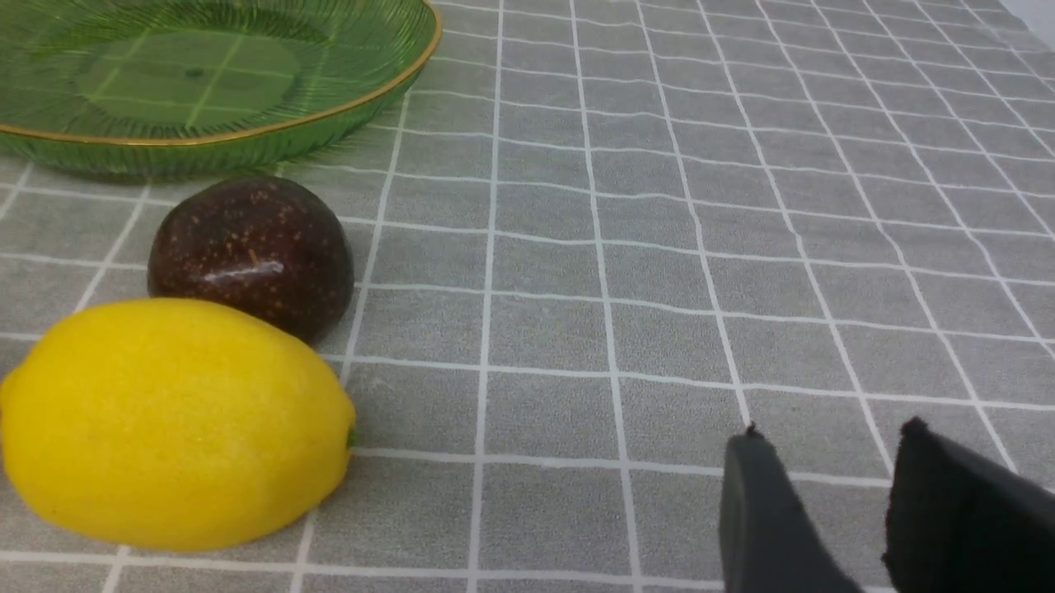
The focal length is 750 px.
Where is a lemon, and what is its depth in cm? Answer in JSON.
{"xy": [174, 420], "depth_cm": 18.2}
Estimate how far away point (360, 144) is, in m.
0.366
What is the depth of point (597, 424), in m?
0.263
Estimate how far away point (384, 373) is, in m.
0.267
